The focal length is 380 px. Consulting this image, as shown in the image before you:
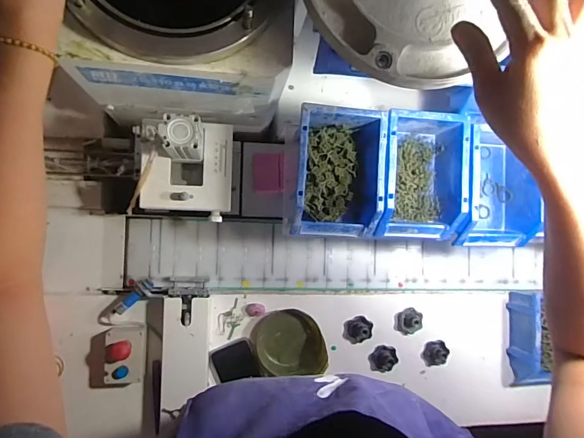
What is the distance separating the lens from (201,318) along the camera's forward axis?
61.5 cm

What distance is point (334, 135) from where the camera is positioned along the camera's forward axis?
570mm

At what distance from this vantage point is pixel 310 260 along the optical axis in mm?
680

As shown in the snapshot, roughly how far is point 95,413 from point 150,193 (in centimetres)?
37.8

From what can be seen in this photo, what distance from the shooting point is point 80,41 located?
1.332ft

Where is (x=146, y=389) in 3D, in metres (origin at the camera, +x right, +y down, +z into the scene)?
(-0.244, 0.286, 0.638)

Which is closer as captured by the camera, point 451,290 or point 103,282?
point 103,282

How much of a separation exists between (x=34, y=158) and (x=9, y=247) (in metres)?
0.074

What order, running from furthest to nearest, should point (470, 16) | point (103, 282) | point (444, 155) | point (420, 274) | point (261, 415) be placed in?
point (420, 274), point (103, 282), point (444, 155), point (470, 16), point (261, 415)

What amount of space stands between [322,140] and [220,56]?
19.1cm

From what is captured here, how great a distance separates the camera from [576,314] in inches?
13.10

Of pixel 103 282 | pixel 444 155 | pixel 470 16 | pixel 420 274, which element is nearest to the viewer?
pixel 470 16

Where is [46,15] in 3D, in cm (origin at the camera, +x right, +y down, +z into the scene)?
(-19.1, -15.9, 29.7)

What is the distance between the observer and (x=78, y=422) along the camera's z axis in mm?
603

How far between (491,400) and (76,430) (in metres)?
0.721

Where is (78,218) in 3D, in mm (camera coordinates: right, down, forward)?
(-358, -2, 641)

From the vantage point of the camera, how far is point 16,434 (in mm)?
223

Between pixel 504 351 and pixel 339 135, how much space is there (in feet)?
1.715

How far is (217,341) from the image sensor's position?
657mm

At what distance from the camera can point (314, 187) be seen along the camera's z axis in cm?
55.0

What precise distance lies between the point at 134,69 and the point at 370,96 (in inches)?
17.10

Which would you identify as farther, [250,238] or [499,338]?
[499,338]
